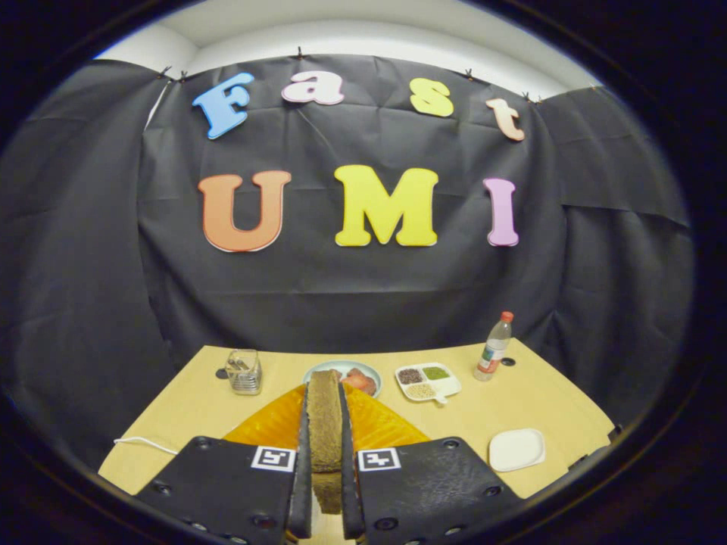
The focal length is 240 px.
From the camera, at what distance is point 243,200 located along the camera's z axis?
2.362 feet

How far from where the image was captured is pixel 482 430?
38.2cm

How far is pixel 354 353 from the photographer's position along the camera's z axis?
2.810 feet

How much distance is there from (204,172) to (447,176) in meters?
0.896

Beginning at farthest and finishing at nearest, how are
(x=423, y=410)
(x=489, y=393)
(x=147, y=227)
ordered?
(x=147, y=227), (x=489, y=393), (x=423, y=410)

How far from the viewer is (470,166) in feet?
2.644

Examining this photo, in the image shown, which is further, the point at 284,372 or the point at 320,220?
the point at 320,220

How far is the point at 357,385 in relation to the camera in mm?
548

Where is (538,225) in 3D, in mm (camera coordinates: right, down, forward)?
(806, -246, 869)

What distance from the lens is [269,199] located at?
73.4cm

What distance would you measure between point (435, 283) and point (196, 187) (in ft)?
3.161

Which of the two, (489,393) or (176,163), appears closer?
(489,393)

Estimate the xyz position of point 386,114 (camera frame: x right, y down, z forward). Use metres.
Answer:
(0.109, -0.676, 0.724)

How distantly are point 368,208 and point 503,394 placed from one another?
2.562 ft

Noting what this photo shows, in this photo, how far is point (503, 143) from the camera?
788mm

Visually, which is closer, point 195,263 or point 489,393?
point 489,393

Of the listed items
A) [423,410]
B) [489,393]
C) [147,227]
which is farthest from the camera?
[147,227]

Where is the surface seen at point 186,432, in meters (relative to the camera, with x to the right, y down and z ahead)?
(-0.359, 0.394, 0.292)

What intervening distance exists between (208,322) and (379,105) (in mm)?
1143

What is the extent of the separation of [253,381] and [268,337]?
0.313 metres

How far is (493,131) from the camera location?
30.41 inches

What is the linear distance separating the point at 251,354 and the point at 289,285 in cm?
30.4

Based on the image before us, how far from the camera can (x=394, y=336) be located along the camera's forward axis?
87.4 cm
